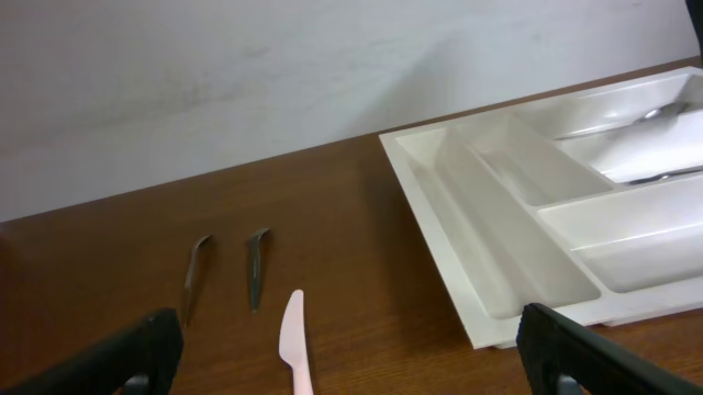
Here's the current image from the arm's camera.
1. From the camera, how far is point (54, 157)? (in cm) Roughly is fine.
55 cm
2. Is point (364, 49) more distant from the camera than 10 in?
yes
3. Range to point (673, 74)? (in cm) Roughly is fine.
47 cm
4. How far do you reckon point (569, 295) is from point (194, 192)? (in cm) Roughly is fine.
51 cm
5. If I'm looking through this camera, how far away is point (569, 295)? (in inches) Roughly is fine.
10 in
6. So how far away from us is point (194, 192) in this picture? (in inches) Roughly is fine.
22 in
